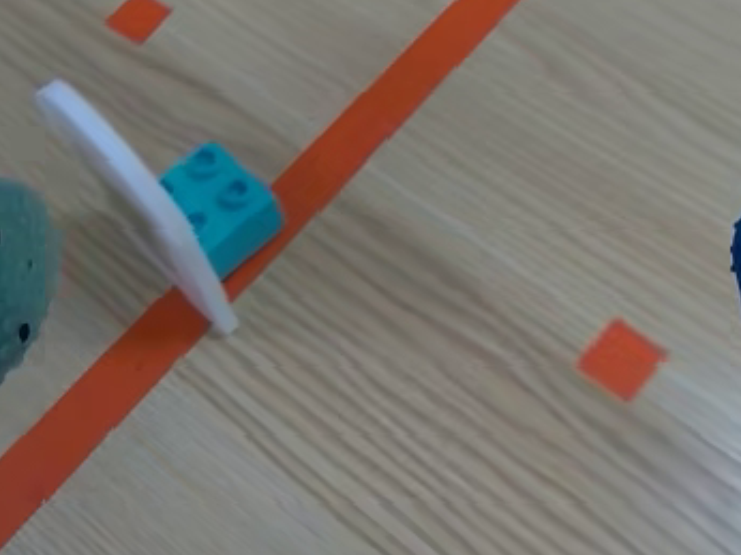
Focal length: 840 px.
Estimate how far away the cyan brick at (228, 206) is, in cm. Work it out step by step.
True span ≈ 3.5 cm
Endpoints: (195, 153), (255, 249)
Span in the image = √((255 − 195)² + (249 − 153)²) = 113 px
Depth = focal length × true span ÷ span in the image = 840 × 3.5 ÷ 113 = 26.0 cm
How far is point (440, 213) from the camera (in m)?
0.27
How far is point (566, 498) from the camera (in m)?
0.23
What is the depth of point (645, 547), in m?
0.22
